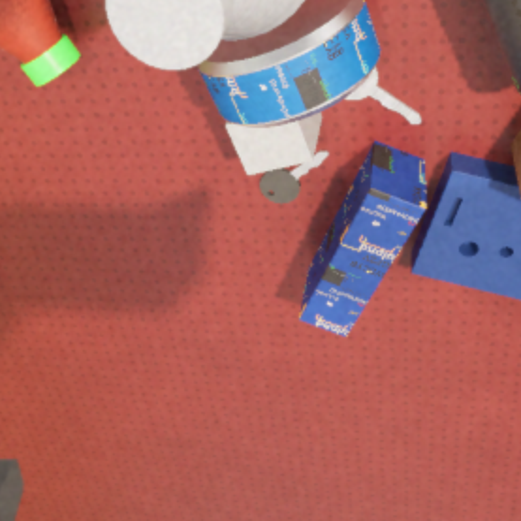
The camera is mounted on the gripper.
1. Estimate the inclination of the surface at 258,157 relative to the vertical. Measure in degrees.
Approximately 90 degrees
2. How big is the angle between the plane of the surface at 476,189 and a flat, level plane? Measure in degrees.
Approximately 1 degree
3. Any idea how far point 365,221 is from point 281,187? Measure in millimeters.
Approximately 73 mm
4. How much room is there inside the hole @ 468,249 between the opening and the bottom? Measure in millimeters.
Approximately 12 mm
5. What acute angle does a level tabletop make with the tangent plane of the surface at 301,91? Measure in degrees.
Approximately 16 degrees
